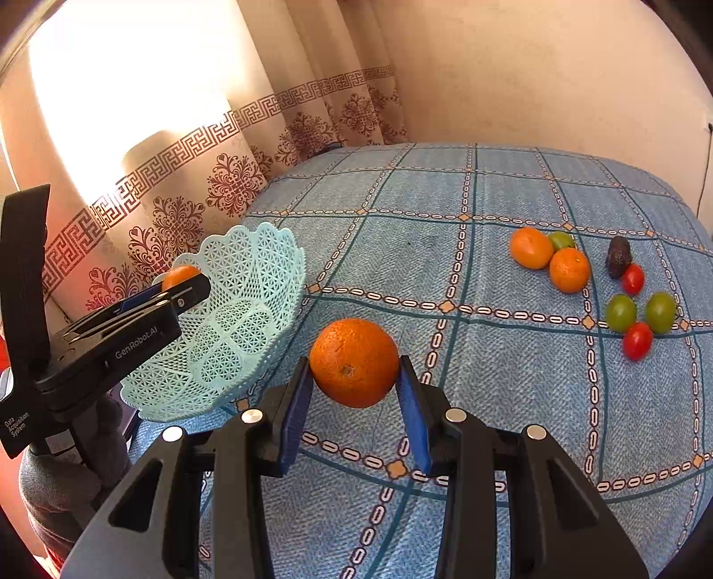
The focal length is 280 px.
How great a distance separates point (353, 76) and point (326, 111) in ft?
0.582

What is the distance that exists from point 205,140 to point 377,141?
546mm

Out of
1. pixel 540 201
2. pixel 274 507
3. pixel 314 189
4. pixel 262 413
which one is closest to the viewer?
pixel 262 413

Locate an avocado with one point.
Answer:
(618, 256)

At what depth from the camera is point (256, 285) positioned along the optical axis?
28.2 cm

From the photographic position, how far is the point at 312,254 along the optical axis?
1.012 feet

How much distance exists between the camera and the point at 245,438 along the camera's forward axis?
64mm

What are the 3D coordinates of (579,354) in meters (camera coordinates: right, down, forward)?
(0.167, 0.045, 0.148)

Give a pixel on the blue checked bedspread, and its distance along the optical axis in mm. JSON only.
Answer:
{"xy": [468, 356], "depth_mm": 180}

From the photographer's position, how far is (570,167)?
12.40 inches

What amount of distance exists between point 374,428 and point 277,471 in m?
0.115

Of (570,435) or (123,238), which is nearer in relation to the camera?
(570,435)

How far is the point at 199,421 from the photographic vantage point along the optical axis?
0.628ft

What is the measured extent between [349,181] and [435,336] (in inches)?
11.70

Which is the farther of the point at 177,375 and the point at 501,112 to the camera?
the point at 501,112

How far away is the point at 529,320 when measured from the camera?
0.604ft

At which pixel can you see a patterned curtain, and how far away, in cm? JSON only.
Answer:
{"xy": [200, 177], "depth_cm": 42.7}

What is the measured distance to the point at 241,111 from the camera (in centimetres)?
44.9

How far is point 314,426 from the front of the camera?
0.575ft

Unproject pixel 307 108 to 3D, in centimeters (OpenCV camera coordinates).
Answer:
(-11.6, -45.7, 56.3)
